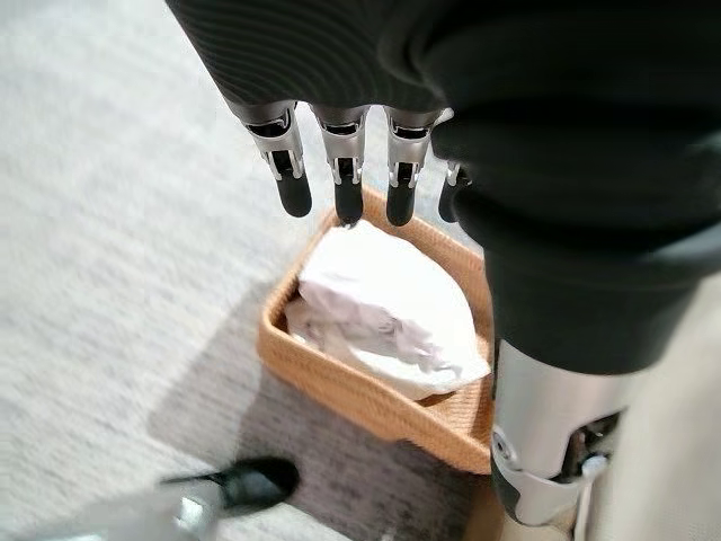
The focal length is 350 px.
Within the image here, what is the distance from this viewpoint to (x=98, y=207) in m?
0.618

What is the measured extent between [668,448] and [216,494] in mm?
552

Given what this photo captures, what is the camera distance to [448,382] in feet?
1.554

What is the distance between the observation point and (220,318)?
0.598 m

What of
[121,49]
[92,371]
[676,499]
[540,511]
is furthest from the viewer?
[121,49]

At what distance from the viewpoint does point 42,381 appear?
48.3 cm

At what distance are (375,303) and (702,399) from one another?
39.7 centimetres

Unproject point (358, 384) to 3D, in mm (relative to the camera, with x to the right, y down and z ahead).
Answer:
(-9, 113, 415)

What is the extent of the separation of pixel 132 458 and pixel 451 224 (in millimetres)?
797

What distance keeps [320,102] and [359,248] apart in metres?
0.362

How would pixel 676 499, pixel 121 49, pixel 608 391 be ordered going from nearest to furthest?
1. pixel 608 391
2. pixel 676 499
3. pixel 121 49

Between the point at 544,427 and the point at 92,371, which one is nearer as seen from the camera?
the point at 544,427

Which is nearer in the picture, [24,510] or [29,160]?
[24,510]

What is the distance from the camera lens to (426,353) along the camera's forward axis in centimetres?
45.9

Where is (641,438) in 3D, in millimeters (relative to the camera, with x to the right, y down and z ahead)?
(327, 177, 413)

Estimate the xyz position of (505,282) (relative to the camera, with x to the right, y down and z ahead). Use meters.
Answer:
(0.025, -0.001, 0.062)

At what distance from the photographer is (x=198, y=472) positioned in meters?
0.494

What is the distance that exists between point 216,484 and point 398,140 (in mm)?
516

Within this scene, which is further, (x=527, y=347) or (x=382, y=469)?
(x=382, y=469)

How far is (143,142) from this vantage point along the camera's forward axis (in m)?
0.705

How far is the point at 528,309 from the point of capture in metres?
0.061

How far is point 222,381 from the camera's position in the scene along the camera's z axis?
555mm

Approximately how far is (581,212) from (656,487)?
19.10 inches
